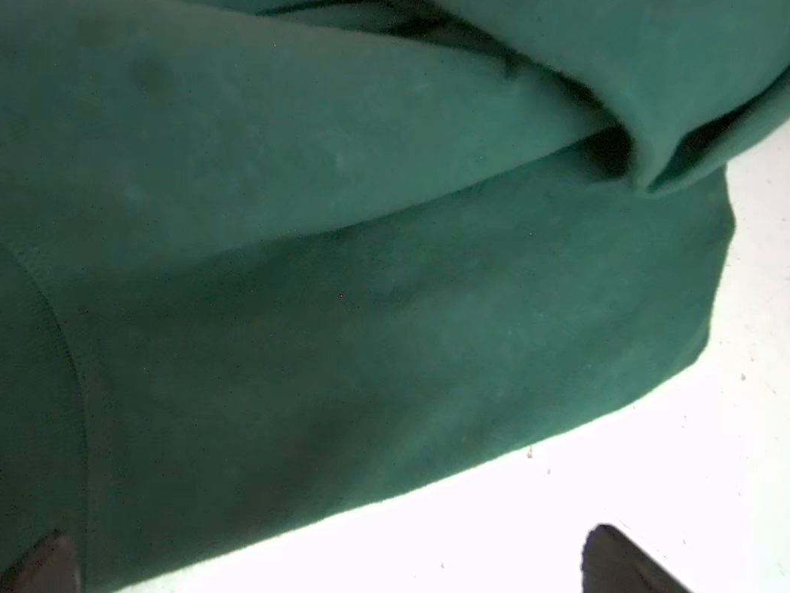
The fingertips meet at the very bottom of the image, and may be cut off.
the green shirt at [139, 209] forward separation from fingertips along the gripper's axis ... 0.052m.
the green shirt sideways correction ... Left: 0.042m.
